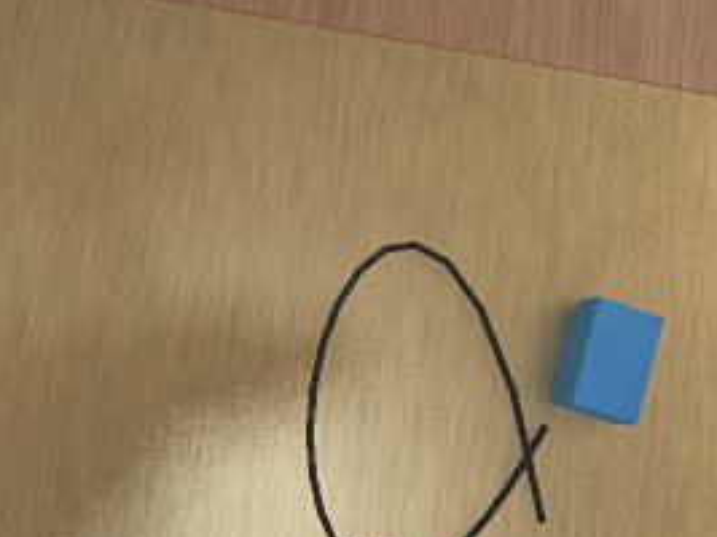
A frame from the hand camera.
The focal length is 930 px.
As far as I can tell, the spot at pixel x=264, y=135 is 445 mm from the camera.
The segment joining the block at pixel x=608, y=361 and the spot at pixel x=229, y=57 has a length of 229 mm.
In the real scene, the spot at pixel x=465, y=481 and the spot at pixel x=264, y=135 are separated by 190 mm, point to point.
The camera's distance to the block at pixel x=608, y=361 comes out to 428 mm.
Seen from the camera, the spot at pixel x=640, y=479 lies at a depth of 452 mm.
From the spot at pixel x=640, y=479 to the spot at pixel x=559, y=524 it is 46 mm.
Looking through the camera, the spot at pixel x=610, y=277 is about 462 mm away.
